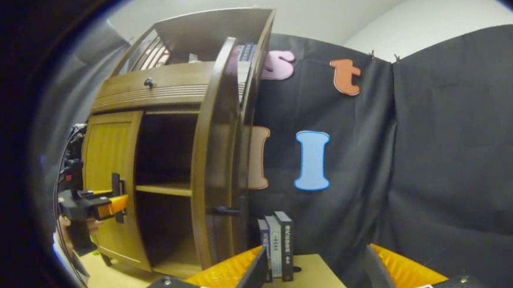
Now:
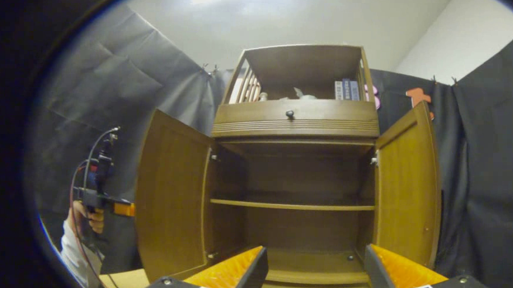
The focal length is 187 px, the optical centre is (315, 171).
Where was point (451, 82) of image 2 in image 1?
[392, 59]
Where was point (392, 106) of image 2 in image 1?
[308, 76]
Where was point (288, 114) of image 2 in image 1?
[152, 80]
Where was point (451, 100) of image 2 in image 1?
[387, 77]
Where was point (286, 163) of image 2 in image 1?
[169, 139]
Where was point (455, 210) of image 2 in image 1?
[374, 202]
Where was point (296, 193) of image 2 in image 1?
[176, 174]
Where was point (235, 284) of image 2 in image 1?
on the gripper
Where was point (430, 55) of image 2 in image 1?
[378, 35]
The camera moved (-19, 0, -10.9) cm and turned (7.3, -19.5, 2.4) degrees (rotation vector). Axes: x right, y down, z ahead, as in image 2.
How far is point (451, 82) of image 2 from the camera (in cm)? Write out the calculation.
In image 1: (392, 59)
Lens distortion: too large to triangulate
Depth by eye ~ 84.6 cm
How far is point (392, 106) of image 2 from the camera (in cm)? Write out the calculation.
In image 1: (308, 76)
Lens distortion: too large to triangulate
Depth by eye ~ 80.0 cm
